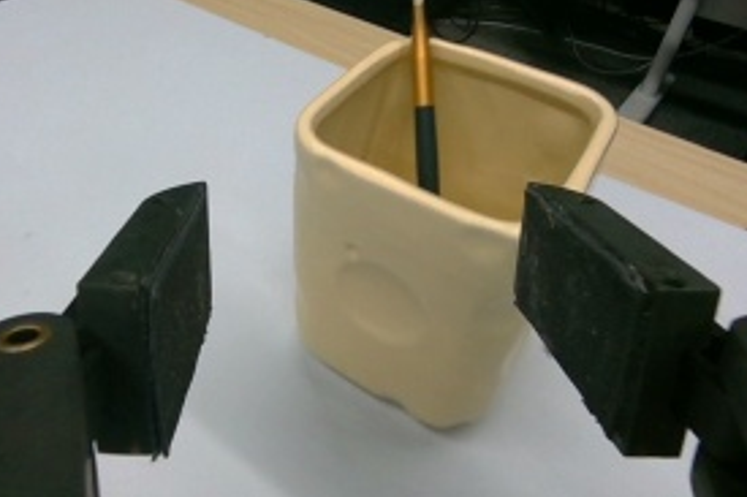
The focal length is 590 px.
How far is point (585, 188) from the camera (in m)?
0.16
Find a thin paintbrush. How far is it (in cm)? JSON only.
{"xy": [422, 39], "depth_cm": 21.2}
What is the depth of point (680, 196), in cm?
34.8
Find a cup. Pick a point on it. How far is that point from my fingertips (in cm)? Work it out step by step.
Where the fingertips would meet: at (360, 223), depth ≈ 11.2 cm
Cup: at (406, 251), depth ≈ 16.2 cm
Forward = object depth - fingertip depth = 16.2 - 11.2 = 5.0 cm
Right of the fingertips ≈ 1.6 cm
Down from the fingertips ≈ 1.1 cm
Total distance = sqrt(forward^2 + right^2 + down^2) = sqrt(5.0^2 + 1.6^2 + 1.1^2) = 5.4 cm
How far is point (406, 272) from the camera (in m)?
0.17
